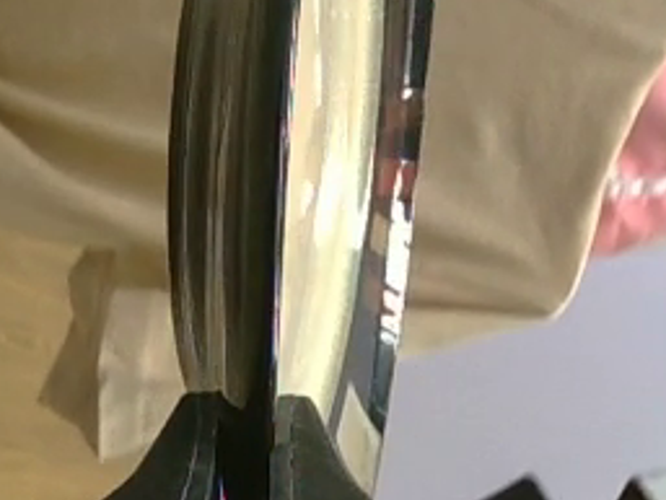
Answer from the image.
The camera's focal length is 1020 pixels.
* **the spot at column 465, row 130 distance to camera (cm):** 42.7
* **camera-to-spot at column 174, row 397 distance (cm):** 43.6
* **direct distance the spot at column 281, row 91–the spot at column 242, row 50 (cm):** 1.0
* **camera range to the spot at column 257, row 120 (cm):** 12.0
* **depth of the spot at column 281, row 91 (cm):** 11.9
